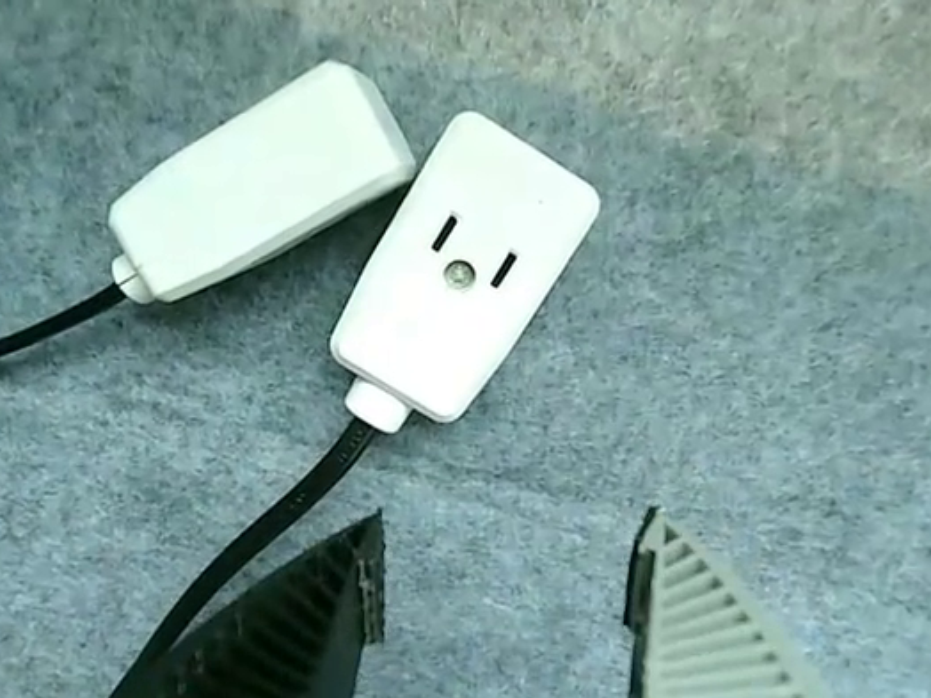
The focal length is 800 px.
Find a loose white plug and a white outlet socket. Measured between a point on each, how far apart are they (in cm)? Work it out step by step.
Loose white plug: at (262, 180), depth ≈ 14.2 cm
White outlet socket: at (466, 267), depth ≈ 14.7 cm
Gap in the image plane ≈ 3.9 cm
Depth gap = 14.7 - 14.2 = 0.5 cm
Total distance = sqrt(gap in the image plane^2 + depth gap^2) = sqrt(3.9^2 + 0.5^2) = 3.9 cm
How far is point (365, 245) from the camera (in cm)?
16.5
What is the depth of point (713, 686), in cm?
8.9
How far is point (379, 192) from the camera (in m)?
0.145
